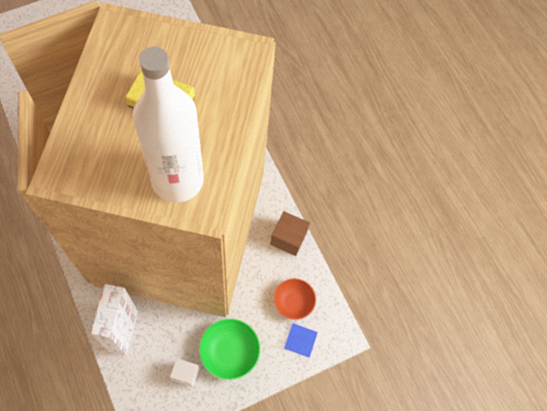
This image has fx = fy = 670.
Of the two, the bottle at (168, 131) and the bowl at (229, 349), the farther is the bowl.
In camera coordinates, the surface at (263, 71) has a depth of 104.8 cm.
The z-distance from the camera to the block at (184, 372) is 130.7 cm.
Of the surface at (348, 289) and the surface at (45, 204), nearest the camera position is the surface at (45, 204).
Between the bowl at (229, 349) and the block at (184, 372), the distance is 11.2 cm.
